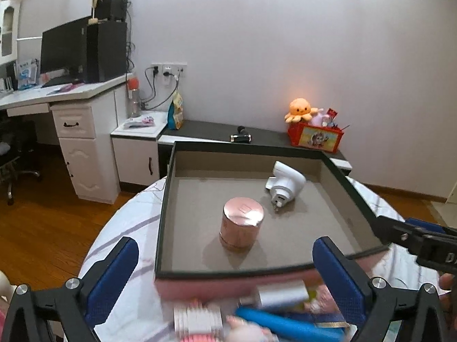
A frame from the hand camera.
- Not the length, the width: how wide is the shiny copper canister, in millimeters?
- About 41 mm.
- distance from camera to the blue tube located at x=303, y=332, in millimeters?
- Roughly 127 mm.
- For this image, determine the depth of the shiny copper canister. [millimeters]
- I'd say 222 mm.
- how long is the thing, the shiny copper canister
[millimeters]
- I make the shiny copper canister about 65 mm.
